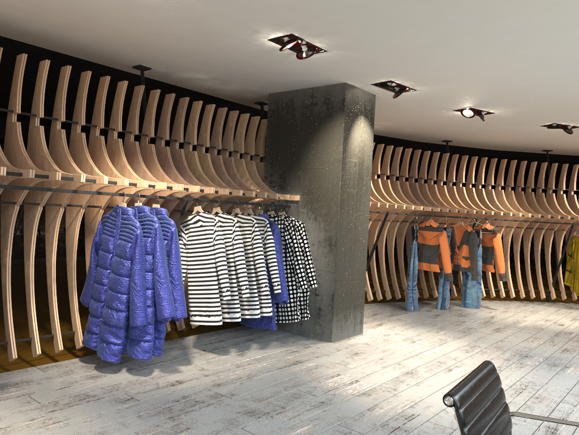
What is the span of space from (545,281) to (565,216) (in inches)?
194

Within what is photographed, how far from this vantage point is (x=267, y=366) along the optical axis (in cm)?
441

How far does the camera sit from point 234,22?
3814 millimetres

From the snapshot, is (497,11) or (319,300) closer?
(497,11)

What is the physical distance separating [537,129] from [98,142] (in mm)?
6095

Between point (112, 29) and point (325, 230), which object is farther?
point (325, 230)

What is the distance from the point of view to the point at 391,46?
4.15m

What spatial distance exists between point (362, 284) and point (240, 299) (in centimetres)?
154

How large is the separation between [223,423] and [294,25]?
286 cm

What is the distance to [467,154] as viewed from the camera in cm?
1144

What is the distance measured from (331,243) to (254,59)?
205cm

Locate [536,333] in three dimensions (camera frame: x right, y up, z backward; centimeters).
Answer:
(312, -158, -633)

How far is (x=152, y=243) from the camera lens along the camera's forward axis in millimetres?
3993

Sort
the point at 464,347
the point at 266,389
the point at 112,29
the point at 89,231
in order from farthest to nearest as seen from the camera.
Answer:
the point at 464,347, the point at 89,231, the point at 112,29, the point at 266,389

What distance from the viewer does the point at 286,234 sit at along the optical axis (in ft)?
17.3

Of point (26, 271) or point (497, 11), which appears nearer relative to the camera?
point (497, 11)

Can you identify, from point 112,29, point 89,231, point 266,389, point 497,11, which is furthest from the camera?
point 89,231

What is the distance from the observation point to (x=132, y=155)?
4905 mm

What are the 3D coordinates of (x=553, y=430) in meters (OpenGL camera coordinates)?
(1.77, -1.48, -3.36)

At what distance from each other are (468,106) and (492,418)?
5168 mm

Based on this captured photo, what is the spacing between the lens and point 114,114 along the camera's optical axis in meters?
4.80

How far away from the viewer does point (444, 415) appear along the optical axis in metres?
3.51

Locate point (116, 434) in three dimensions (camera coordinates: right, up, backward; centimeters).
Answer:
(-102, -133, -295)
